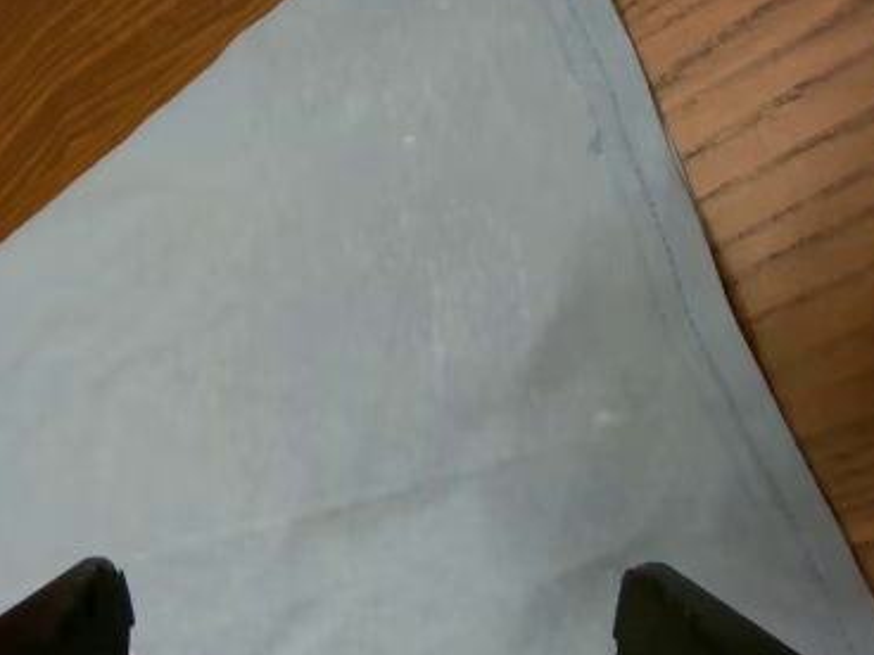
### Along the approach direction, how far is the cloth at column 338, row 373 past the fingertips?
13.8 centimeters

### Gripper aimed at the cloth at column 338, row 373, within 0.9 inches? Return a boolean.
False

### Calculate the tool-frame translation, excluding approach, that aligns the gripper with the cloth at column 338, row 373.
1.1 centimeters left; 4.3 centimeters down

